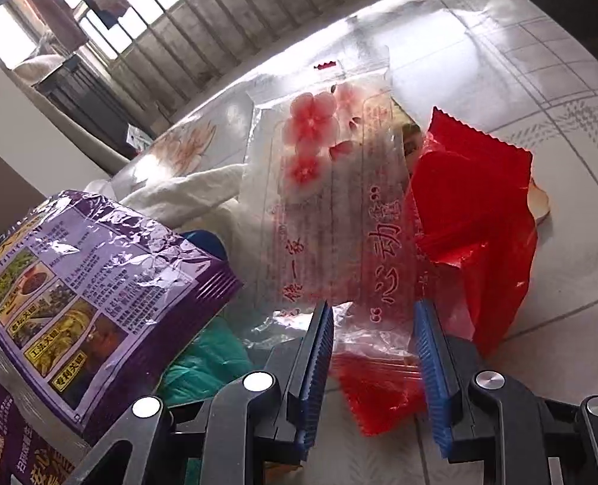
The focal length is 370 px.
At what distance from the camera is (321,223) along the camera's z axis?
0.480 ft

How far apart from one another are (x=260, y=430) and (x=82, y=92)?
72.26 inches

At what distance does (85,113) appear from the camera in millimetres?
1385

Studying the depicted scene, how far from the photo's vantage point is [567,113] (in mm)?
133

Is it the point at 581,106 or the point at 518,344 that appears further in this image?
the point at 581,106

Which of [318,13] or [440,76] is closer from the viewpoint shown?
[440,76]

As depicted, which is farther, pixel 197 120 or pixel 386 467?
pixel 197 120

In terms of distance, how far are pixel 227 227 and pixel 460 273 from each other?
0.367 feet

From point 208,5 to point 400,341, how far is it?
231.3cm

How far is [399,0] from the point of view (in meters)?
0.283

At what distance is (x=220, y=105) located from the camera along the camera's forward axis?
36.9 cm

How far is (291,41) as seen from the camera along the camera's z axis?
182.8cm

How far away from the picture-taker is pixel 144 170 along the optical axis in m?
0.414

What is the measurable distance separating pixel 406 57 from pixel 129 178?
372 millimetres

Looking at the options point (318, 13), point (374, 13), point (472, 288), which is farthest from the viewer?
point (318, 13)

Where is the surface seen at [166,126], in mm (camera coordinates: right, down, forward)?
(-803, -655, 1978)

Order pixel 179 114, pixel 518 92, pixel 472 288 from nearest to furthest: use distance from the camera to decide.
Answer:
pixel 472 288
pixel 518 92
pixel 179 114

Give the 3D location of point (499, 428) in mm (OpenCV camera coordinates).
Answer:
(37, 37, 57)

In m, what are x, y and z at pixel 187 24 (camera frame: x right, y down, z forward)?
(-0.758, -1.307, 1.905)

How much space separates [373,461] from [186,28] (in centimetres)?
240.5

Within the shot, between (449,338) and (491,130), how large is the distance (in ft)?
0.385

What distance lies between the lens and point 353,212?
139mm

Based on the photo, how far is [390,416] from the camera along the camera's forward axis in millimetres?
112
